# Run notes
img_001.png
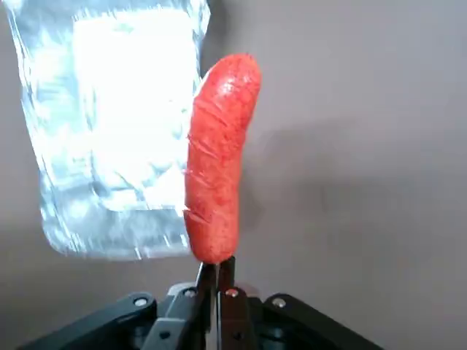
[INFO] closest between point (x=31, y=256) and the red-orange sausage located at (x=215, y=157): the red-orange sausage located at (x=215, y=157)
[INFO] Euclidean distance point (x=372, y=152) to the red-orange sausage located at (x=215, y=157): 7.8 inches
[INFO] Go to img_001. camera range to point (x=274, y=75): 10.0 inches
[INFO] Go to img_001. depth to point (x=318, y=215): 10.8 inches
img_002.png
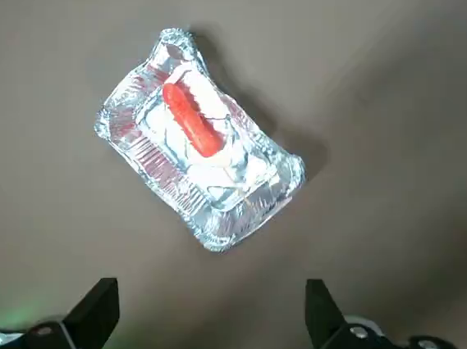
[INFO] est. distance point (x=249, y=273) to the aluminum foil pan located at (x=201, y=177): 6.1 inches
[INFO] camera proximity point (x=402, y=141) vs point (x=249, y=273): point (x=402, y=141)
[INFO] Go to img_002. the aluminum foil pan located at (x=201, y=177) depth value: 16.2 inches
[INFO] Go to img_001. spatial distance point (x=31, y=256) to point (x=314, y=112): 12.5 inches
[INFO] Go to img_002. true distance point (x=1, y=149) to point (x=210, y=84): 13.0 inches
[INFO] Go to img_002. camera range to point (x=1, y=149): 17.9 inches
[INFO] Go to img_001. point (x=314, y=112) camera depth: 10.2 inches
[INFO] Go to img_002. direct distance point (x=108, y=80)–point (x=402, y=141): 14.3 inches
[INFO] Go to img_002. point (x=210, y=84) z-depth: 14.0 inches
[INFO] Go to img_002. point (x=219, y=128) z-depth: 15.2 inches
